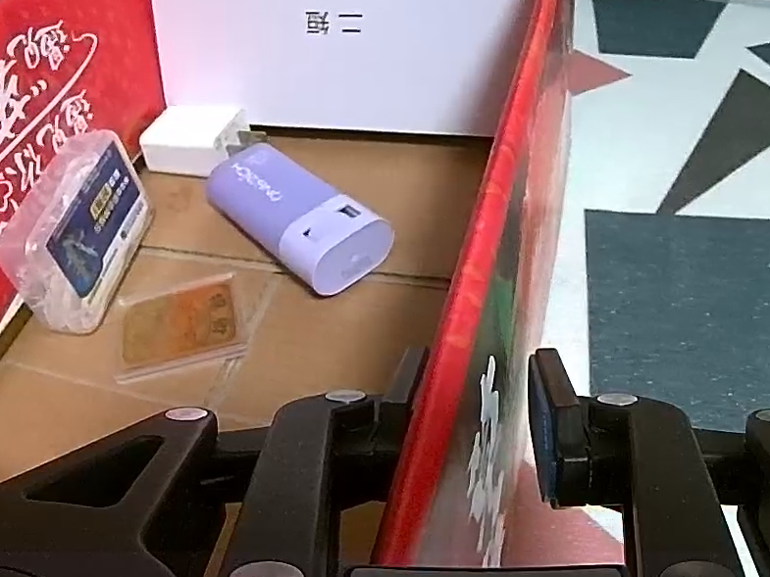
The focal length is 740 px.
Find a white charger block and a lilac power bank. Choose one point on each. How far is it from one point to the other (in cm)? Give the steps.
White charger block: pixel (187, 139), depth ≈ 34.2 cm
Lilac power bank: pixel (324, 236), depth ≈ 25.4 cm
Gap in the image plane ≈ 9.9 cm
Depth gap = 34.2 − 25.4 = 8.8 cm
Straight-line distance = √(gap in the image plane² + depth gap²) = √(9.9² + 8.8²) = 13.2 cm
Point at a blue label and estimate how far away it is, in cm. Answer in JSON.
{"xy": [78, 245], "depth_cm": 24.6}
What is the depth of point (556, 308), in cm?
28.6
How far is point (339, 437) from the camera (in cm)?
8.8
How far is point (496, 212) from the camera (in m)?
0.133
